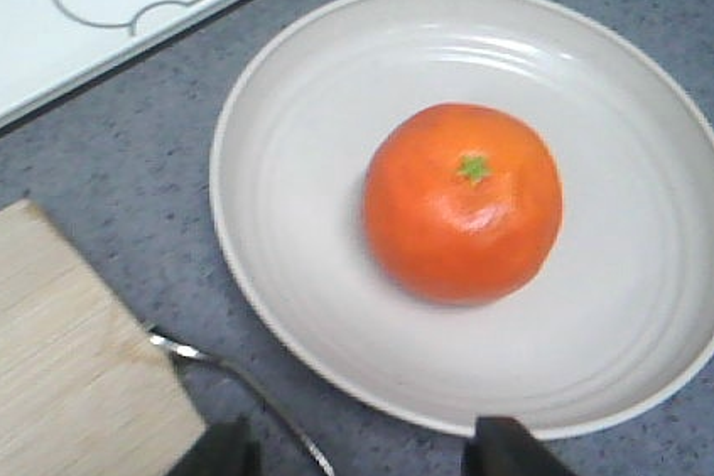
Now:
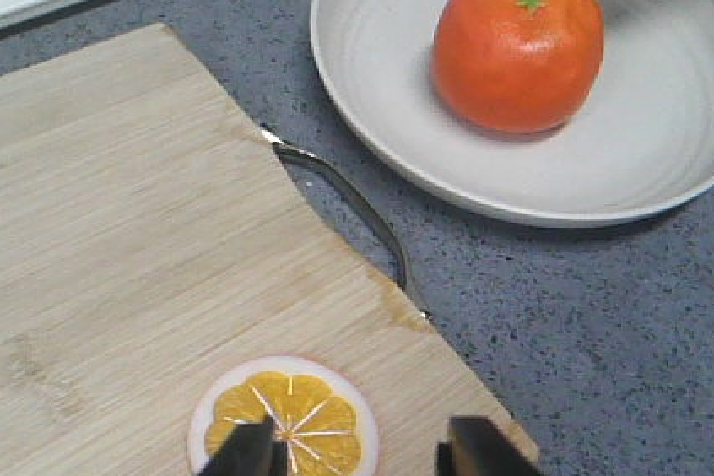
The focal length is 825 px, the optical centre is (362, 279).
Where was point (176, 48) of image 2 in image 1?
[45, 236]
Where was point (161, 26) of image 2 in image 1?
[24, 203]
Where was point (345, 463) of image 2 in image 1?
out of view
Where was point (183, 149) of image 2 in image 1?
[61, 385]
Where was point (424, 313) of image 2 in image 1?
out of view
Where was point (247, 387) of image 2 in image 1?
out of view
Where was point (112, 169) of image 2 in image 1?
out of view
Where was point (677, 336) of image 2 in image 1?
out of view
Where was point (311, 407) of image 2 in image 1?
out of view
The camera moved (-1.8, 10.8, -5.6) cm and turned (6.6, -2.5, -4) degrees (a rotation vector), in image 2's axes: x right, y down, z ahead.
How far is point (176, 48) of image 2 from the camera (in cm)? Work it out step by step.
Same point in image 1: (45, 236)
Lens distortion: small
With the camera's turn undone = (45, 236) rotated by (-6.6, 2.5, 4) degrees = (86, 311)
Disparity in y = 311 - 48 = 263 px
Pixels from centre = 311 - 279 = 32 px
Depth = (focal length * move down - pixels from centre * move ahead) / disparity = (825 * 10.8 - 32 * (-5.6)) / 263 = (8910 - (-179.2)) / 263 = 9089.2 / 263 = 34.6 cm
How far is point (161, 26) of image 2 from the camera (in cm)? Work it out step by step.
Same point in image 1: (24, 203)
Lens distortion: small
With the camera's turn undone = (24, 203) rotated by (-6.6, 2.5, 4) degrees = (70, 277)
Disparity in y = 277 - 26 = 251 px
Pixels from centre = 277 - 279 = -2 px
Depth = (focal length * move down - pixels from centre * move ahead) / disparity = (825 * 10.8 - (-2) * (-5.6)) / 251 = (8910 - 11.2) / 251 = 8898.8 / 251 = 35.5 cm
